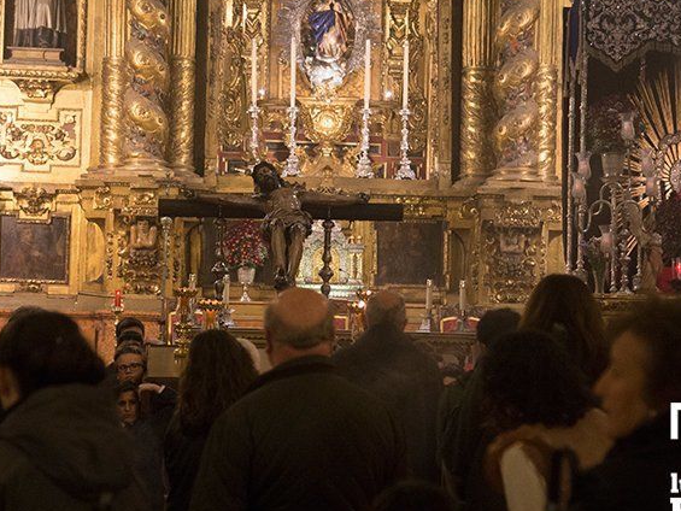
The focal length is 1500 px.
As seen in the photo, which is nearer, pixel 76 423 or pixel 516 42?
pixel 76 423

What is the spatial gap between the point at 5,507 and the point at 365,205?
11685 millimetres

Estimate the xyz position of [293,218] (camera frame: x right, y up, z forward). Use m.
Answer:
(-0.45, 0.35, 14.27)

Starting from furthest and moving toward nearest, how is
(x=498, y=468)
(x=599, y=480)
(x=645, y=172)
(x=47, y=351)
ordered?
(x=645, y=172) > (x=498, y=468) > (x=47, y=351) > (x=599, y=480)

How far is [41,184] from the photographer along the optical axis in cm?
1900

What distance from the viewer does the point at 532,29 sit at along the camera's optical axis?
759 inches

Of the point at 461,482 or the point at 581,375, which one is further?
the point at 461,482

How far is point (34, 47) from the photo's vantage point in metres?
18.8

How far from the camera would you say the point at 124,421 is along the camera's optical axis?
6.60m

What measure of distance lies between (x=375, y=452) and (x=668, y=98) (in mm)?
13110

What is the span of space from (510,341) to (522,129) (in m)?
15.0

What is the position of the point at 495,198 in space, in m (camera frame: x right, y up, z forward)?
(1.94, 0.72, 18.81)

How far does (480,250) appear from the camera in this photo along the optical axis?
1925cm

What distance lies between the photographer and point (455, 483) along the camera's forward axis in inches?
227

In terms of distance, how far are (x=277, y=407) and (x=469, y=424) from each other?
112 centimetres

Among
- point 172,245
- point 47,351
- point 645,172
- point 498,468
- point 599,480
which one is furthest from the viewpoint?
point 172,245

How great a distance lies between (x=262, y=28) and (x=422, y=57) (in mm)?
2229

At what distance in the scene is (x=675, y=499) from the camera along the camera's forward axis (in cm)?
291

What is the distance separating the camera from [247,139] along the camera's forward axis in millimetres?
20030

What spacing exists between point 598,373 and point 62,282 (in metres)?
14.2

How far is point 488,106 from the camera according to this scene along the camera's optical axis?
65.1 ft

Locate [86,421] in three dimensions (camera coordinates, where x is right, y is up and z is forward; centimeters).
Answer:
(-59, -38, 346)
